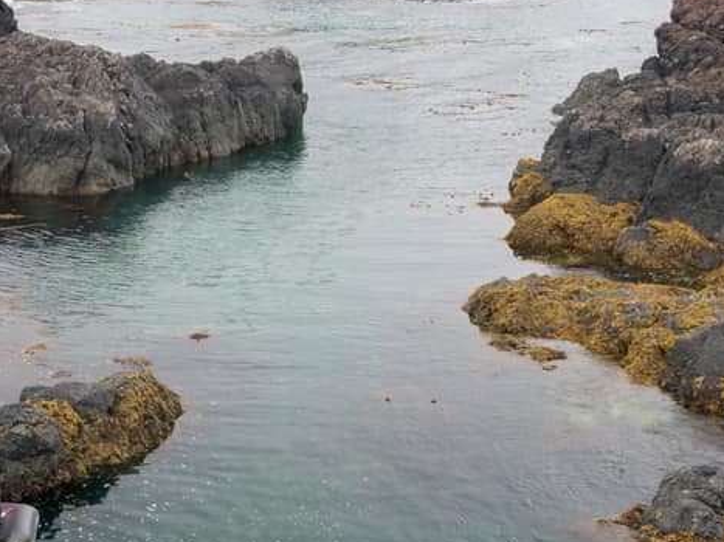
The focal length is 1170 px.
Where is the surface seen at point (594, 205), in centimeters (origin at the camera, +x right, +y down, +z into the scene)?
(782, -212, 4317)

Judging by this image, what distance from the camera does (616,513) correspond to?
2293cm

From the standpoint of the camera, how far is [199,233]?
44605mm

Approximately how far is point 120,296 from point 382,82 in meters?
43.9

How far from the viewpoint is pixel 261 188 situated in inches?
2057

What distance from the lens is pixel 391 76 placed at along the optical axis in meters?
79.6

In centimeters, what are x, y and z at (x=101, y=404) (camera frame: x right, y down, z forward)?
(-569, 290, 2488)

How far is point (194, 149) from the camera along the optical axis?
56.4 m

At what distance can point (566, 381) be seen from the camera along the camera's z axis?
1171 inches

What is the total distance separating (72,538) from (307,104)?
162ft

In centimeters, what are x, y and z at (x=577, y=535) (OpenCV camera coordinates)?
(389, 491, 2208)

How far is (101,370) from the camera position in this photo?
96.1 ft

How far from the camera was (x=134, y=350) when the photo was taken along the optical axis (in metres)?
31.2

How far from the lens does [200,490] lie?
2333 cm
